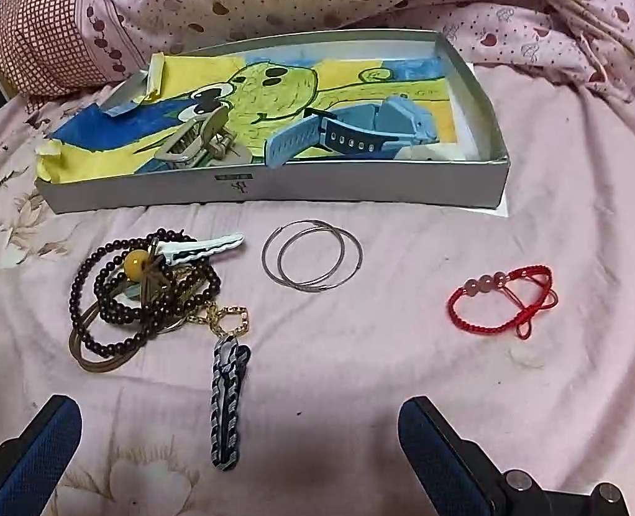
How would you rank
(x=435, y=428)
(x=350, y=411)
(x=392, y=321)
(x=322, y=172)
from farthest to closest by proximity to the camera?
(x=322, y=172)
(x=392, y=321)
(x=350, y=411)
(x=435, y=428)

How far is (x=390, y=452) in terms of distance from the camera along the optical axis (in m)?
0.129

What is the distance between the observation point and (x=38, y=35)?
0.367m

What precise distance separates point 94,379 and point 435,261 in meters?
0.183

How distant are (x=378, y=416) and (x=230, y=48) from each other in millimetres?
410

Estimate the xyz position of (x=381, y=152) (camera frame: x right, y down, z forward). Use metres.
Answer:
(0.038, -0.061, 0.215)

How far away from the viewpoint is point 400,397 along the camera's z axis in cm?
14.5

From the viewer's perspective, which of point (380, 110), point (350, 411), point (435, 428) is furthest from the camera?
point (380, 110)

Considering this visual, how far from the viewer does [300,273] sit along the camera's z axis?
19.8 centimetres

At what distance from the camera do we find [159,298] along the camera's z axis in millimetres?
185

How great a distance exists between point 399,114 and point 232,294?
0.148m

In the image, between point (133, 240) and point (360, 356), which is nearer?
point (360, 356)

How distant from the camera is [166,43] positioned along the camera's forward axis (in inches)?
15.61

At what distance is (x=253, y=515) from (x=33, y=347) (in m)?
0.157

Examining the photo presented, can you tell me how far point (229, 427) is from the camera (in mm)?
137

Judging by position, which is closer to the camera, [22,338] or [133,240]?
[22,338]

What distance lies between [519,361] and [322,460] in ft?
0.308

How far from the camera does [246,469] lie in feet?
0.420

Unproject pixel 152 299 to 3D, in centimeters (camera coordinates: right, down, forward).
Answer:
(-8.5, 2.1, 18.5)

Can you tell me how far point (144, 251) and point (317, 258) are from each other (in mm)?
95

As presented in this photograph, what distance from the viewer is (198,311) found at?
189 millimetres

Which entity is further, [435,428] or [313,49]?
[313,49]

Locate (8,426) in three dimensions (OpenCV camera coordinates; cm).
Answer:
(-15.8, 8.7, 13.6)
